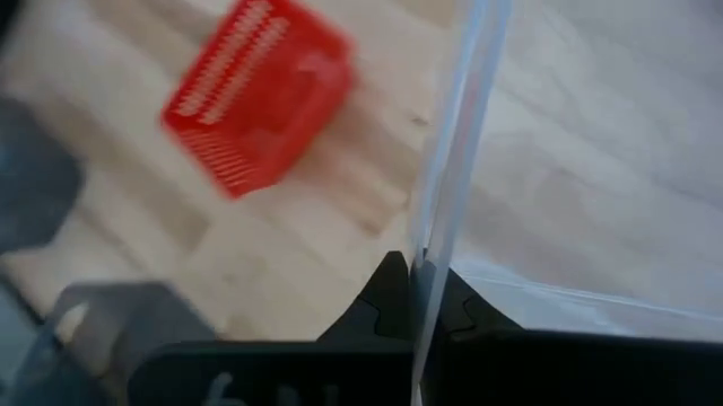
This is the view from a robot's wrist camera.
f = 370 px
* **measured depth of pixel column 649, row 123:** 25.6 cm.
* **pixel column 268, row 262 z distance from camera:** 34.6 cm.
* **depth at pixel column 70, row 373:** 37.3 cm.
